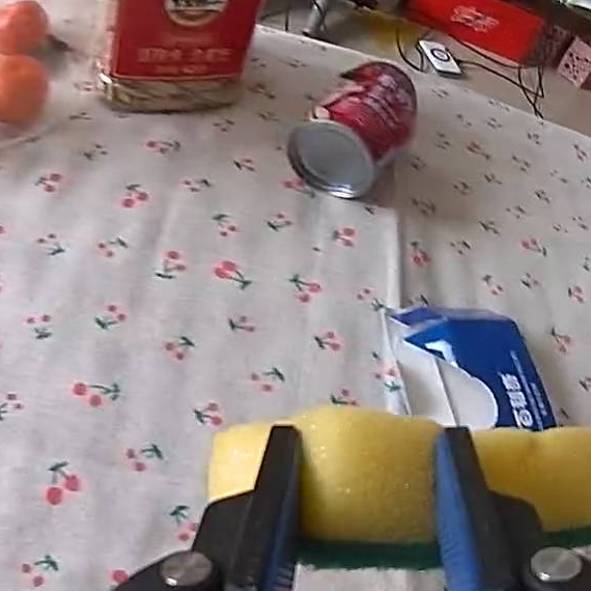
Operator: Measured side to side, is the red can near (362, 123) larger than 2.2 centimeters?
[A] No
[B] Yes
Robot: [B]
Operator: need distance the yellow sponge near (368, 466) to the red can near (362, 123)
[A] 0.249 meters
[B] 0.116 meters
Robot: [A]
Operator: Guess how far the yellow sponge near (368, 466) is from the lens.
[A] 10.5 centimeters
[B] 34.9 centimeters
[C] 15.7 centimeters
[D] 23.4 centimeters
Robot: [A]
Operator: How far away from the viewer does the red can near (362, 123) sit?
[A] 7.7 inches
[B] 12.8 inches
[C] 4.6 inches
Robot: [B]
